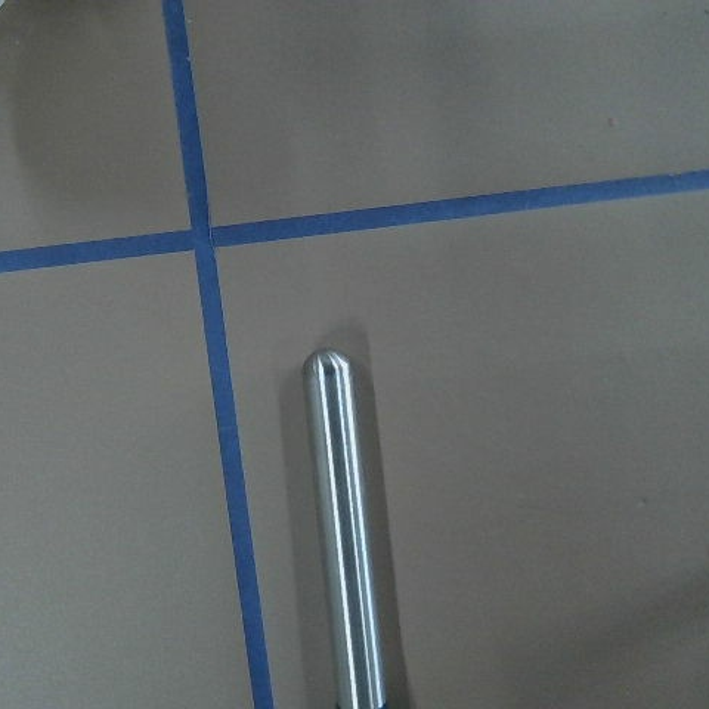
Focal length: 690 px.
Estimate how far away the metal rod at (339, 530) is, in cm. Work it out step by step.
Physical span ≈ 2.2 cm
Edges: (322, 532), (366, 527)
Span in the image = sqrt((366 - 322)^2 + (532 - 527)^2) = 44 px
Depth = focal length * physical span / span in the image = 690 * 2.2 / 44 = 34.5 cm
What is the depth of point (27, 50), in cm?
31.8
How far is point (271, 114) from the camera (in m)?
0.326
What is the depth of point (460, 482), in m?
0.344
